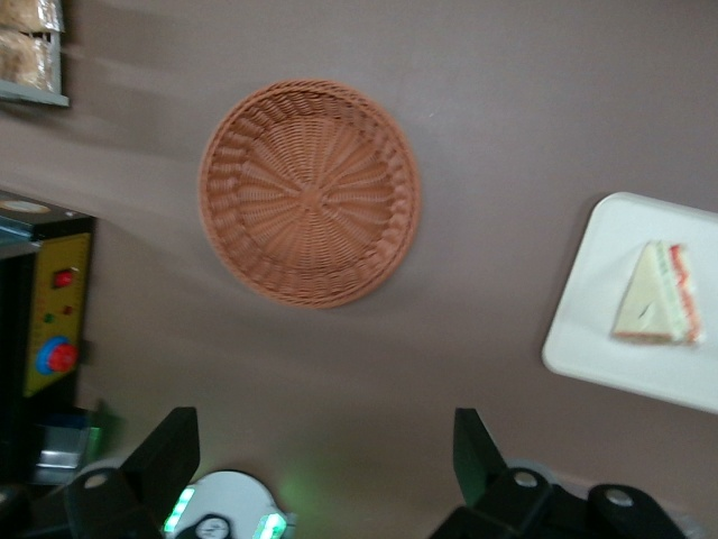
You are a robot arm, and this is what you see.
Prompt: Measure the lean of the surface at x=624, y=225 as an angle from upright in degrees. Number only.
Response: 90

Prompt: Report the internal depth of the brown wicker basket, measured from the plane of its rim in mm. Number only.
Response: 46

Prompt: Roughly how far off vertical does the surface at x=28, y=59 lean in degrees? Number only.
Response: 84

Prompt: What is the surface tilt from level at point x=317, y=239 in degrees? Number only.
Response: 2

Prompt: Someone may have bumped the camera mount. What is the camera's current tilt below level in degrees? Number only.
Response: 77

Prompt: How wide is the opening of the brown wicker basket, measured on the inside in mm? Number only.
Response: 277

